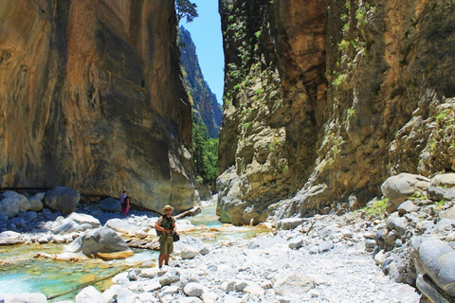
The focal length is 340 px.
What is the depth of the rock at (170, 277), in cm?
515.6
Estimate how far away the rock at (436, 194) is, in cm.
560.9
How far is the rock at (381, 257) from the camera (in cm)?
534.0
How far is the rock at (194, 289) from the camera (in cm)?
466.4
